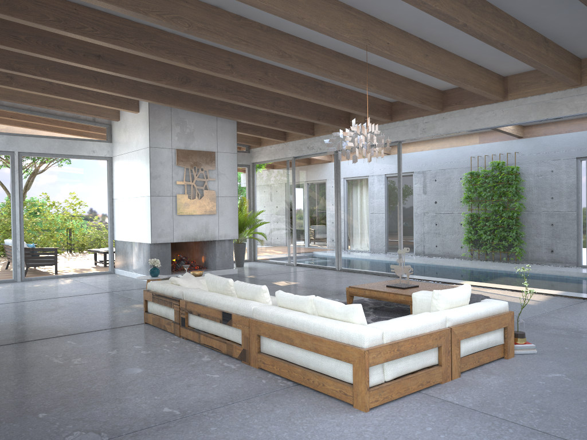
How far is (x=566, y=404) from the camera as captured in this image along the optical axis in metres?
3.50

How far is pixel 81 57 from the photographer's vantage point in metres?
7.51

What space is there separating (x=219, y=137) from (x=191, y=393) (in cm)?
793

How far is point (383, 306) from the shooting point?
7116 millimetres

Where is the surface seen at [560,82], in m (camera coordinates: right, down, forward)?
(3.99, -2.05, 7.60)

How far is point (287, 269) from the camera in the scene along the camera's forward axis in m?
12.0

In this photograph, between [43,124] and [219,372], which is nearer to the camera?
[219,372]

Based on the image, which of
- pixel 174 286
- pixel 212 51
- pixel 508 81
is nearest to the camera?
pixel 174 286

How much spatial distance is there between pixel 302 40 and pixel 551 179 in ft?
25.5

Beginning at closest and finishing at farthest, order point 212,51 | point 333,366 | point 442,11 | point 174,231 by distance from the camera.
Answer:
point 333,366 → point 442,11 → point 212,51 → point 174,231

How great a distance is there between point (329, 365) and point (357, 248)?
756 cm

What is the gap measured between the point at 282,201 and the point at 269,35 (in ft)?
21.7

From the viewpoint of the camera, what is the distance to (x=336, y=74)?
754cm

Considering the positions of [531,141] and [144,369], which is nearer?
[144,369]

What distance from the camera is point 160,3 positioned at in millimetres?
5803

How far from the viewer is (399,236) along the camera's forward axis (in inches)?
403

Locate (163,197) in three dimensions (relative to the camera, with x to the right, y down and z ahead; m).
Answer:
(-2.62, -0.46, 10.24)

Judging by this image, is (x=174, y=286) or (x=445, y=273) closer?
(x=174, y=286)

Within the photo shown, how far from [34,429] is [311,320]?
1986 mm

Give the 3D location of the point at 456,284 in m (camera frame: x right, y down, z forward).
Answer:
(2.93, 1.16, 9.16)

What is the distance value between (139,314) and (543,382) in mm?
4974

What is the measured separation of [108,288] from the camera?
9335mm

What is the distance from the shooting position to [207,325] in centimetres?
510
